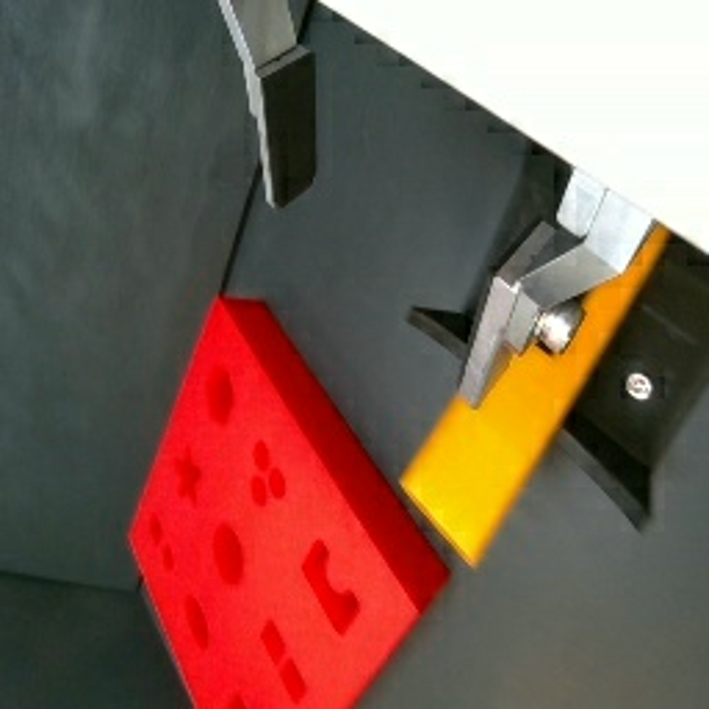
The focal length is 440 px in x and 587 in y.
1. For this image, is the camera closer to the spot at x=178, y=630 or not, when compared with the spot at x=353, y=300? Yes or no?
No.
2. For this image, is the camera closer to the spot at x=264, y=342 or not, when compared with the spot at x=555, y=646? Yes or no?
No.
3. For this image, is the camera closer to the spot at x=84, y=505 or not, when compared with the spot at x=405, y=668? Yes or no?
No.
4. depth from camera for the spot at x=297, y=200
14.1 inches from the camera.
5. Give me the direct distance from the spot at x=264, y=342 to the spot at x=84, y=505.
My estimate is 11.1 inches.
